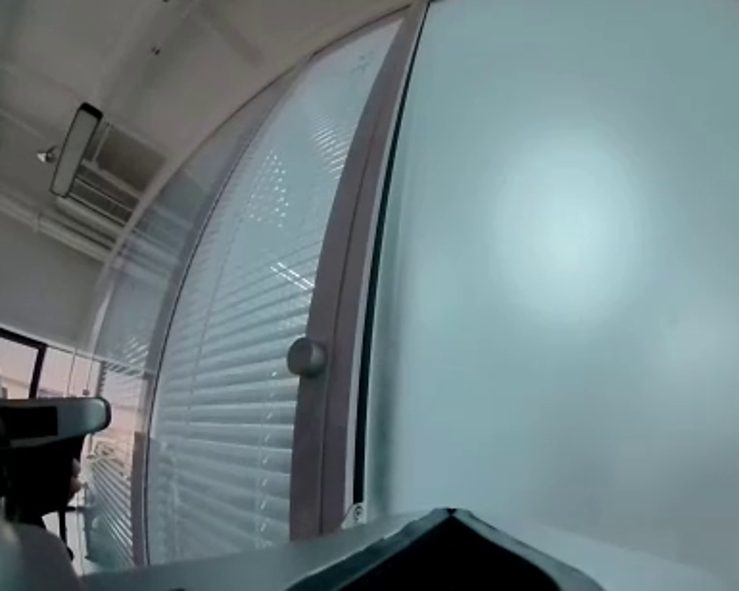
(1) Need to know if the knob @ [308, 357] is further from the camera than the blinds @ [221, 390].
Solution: no
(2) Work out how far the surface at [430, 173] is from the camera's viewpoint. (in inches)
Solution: 12.0 inches
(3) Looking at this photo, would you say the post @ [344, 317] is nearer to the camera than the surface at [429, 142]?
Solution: yes
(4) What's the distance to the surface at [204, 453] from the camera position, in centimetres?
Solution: 31.6 centimetres
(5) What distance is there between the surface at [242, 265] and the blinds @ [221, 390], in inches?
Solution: 6.8 inches
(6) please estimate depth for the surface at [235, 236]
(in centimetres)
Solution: 48.9 centimetres
